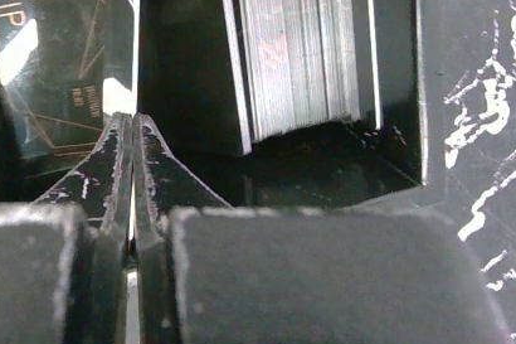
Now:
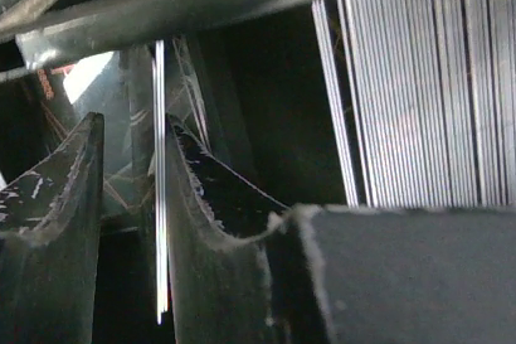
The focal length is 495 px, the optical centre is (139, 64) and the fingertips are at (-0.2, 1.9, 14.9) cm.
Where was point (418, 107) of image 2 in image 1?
[286, 31]
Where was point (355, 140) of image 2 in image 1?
[244, 60]
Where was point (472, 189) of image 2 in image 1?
[322, 97]
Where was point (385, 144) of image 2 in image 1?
[264, 62]
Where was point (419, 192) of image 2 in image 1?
[288, 101]
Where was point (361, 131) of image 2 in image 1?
[248, 52]
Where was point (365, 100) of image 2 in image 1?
[251, 24]
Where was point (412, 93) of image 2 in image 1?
[281, 20]
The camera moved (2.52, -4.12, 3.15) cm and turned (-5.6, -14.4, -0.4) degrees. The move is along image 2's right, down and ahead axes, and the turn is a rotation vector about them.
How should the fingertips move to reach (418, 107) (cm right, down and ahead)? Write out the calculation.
Same point in image 1: (286, 31)
Lens distortion: small
Without the rotation = (286, 31) rotated by (5.6, 14.4, 0.4) degrees = (439, -24)
Disparity in y = -24 - 107 = -131 px
Pixels from centre = -24 - 64 = -88 px
Depth = (focal length × move down - pixels from centre × move ahead) / disparity = (495 × (-4.12) - (-88) × 3.15) / (-131) = (-2039.4 - (-277.2)) / (-131) = -1762.2 / (-131) = 13.5 cm
Right of the camera = (x - centre x) × depth / focal length = (418 - 139) × 13.5 / 495 = 7.6 cm
Down from the camera = (y - centre y) × depth / focal length = (107 - 64) × 13.5 / 495 = 1.2 cm
Offset = (right, down, depth) - fingertips = (7.6, 1.2, 13.5) - (-0.2, 1.9, 14.9) = (7.8, -0.7, -1.4) cm
Would closing now pinch that exact spot? no
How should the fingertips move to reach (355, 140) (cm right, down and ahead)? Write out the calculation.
Same point in image 1: (244, 60)
Lens distortion: small
Without the rotation = (244, 60) rotated by (5.6, 14.4, 0.4) degrees = (386, 10)
Disparity in y = 10 - 140 = -130 px
Pixels from centre = 10 - 64 = -54 px
Depth = (focal length × move down - pixels from centre × move ahead) / disparity = (495 × (-4.12) - (-54) × 3.15) / (-130) = (-2039.4 - (-170.1)) / (-130) = -1869.3 / (-130) = 14.4 cm
Right of the camera = (x - centre x) × depth / focal length = (355 - 139) × 14.4 / 495 = 6.3 cm
Down from the camera = (y - centre y) × depth / focal length = (140 - 64) × 14.4 / 495 = 2.2 cm
Offset = (right, down, depth) - fingertips = (6.3, 2.2, 14.4) - (-0.2, 1.9, 14.9) = (6.5, 0.3, -0.5) cm
Would closing now pinch that exact spot? no
